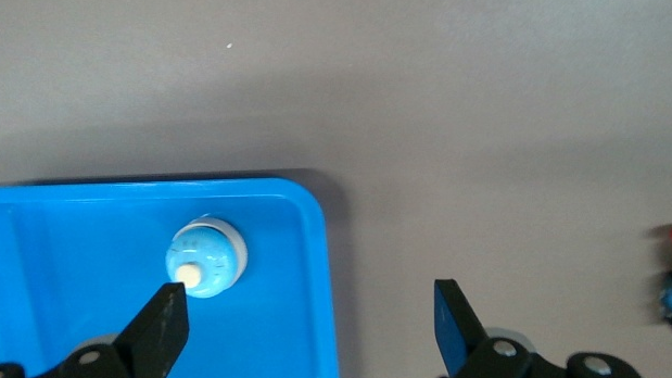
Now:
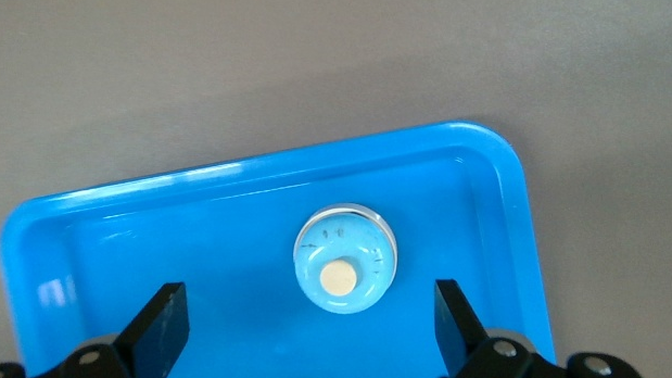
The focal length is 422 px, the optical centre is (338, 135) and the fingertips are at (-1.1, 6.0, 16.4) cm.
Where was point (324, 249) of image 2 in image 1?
[181, 254]
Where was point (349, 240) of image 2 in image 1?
[200, 250]
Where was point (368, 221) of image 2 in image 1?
[220, 235]
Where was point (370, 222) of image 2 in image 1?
[222, 236]
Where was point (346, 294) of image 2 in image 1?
[195, 287]
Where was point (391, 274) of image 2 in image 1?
[232, 275]
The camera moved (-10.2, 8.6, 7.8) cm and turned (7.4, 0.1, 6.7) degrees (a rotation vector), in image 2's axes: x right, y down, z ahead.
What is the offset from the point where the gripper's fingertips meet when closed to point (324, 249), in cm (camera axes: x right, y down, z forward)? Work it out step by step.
In image 1: (181, 254)
Lens distortion: small
With the camera's turn undone = (181, 254) rotated by (-7.4, -0.1, -6.7) degrees = (191, 334)
Parallax in x = 191 - 324 = -133 px
Pixels from centre = 191 - 338 = -147 px
Depth = (focal length · move right - pixels from centre · move ahead) / parallax = (422 · (-10.2) - (-147) · 7.8) / (-133) = (-4304.4 - (-1146.6)) / (-133) = -3157.8 / (-133) = 23.7 cm
Right of the camera = (x - centre x) · depth / focal length = (324 - 338) · 23.7 / 422 = -0.8 cm
Down from the camera = (y - centre y) · depth / focal length = (249 - 135) · 23.7 / 422 = 6.4 cm
Offset = (right, down, depth) - fingertips = (-0.8, 6.4, 23.7) - (-1.1, 6.0, 16.4) = (0.3, 0.4, 7.3) cm
Between the fingers? no
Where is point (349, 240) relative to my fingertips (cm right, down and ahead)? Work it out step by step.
In image 1: (200, 250)
Lens distortion: small
With the camera's turn undone = (200, 250) rotated by (-7.4, -0.1, -6.7) degrees = (211, 327)
Parallax in x = 211 - 349 = -138 px
Pixels from centre = 211 - 338 = -127 px
Depth = (focal length · move right - pixels from centre · move ahead) / parallax = (422 · (-10.2) - (-127) · 7.8) / (-138) = (-4304.4 - (-990.6)) / (-138) = -3313.8 / (-138) = 24.0 cm
Right of the camera = (x - centre x) · depth / focal length = (349 - 338) · 24.0 / 422 = 0.6 cm
Down from the camera = (y - centre y) · depth / focal length = (240 - 135) · 24.0 / 422 = 6.0 cm
Offset = (right, down, depth) - fingertips = (0.6, 6.0, 24.0) - (-1.1, 6.0, 16.4) = (1.7, 0.0, 7.6) cm
Between the fingers? no
